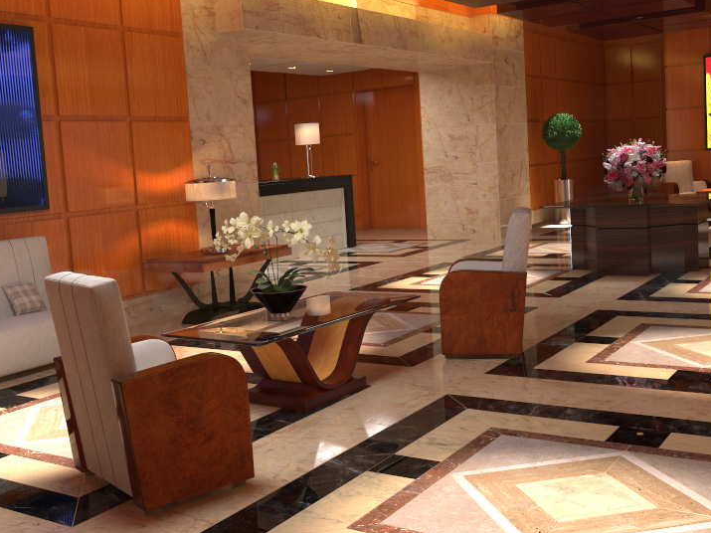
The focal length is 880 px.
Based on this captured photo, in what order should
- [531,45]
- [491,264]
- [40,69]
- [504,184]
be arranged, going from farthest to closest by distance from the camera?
[531,45] > [504,184] > [40,69] > [491,264]

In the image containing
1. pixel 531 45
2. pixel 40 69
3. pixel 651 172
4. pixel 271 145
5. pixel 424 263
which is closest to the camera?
pixel 40 69

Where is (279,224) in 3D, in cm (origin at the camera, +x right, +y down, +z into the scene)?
(-107, -60, 1241)

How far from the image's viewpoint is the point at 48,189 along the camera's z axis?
7.05m

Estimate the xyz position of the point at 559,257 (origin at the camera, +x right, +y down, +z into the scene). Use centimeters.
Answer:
(254, -12, 1114)

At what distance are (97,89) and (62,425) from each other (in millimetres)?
3600

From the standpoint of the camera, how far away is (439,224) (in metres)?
14.7

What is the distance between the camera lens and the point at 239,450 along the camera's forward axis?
371 centimetres

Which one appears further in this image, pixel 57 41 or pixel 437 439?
pixel 57 41

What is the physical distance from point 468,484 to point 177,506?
3.94 feet

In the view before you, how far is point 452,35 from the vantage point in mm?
12587

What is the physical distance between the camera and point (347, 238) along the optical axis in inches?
545

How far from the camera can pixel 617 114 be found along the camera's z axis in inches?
776

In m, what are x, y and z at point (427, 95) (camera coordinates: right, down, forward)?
(1.17, -2.80, 14.45)

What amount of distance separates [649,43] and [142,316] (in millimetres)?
14826

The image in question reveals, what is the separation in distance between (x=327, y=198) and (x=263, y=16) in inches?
189

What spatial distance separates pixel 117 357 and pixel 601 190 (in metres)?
17.4

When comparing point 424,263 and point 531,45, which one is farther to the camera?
point 531,45

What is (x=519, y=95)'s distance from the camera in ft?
48.3

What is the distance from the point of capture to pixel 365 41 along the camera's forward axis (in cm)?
1059

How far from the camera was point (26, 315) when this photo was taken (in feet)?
20.5

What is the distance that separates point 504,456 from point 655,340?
260cm

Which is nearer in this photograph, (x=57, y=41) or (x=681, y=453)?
(x=681, y=453)
